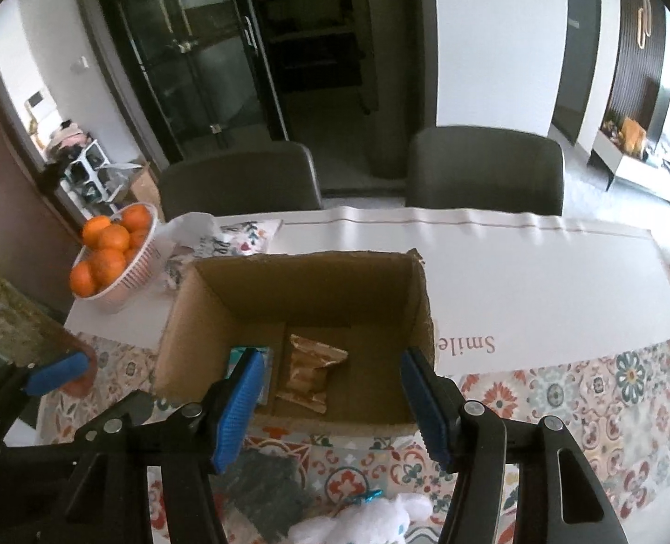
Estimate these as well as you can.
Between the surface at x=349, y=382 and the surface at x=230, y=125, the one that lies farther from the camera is the surface at x=230, y=125.
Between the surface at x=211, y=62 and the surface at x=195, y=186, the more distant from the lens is the surface at x=211, y=62.
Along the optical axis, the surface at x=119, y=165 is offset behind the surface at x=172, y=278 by 0.823 m.
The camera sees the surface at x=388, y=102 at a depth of 1.267 m.
